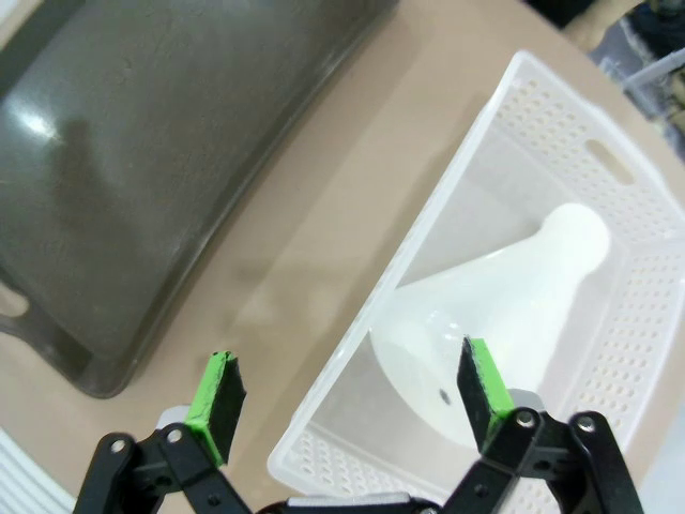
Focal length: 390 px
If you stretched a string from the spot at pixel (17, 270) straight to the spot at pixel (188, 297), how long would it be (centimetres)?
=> 14.7 centimetres
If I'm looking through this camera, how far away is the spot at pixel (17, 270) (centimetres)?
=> 21.7 centimetres
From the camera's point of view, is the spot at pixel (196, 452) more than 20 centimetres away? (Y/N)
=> N
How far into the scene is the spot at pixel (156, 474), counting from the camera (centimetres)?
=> 8.4 centimetres
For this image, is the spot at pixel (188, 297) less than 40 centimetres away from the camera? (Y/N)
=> Y
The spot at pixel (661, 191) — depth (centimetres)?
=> 21.7 centimetres
